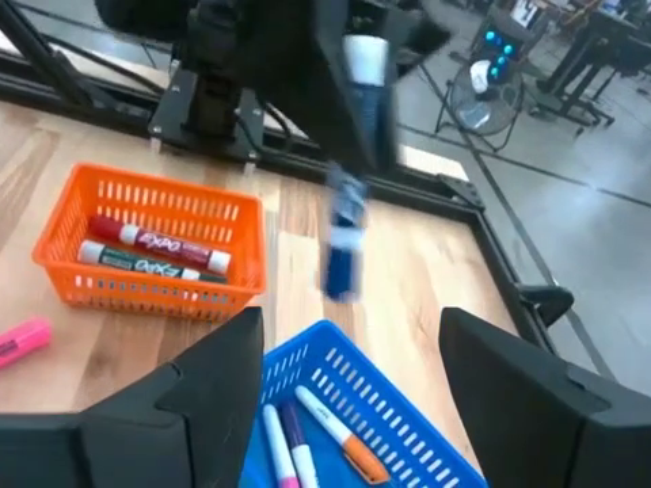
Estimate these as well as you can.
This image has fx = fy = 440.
- Would the orange tray located at (153, 251) be on the right or left hand side of a person looking over the camera's shoulder?
A: right
B: left
- B
- Which side of the image centre is crowded by the orange tray located at (153, 251), right or left?
A: right
B: left
- B
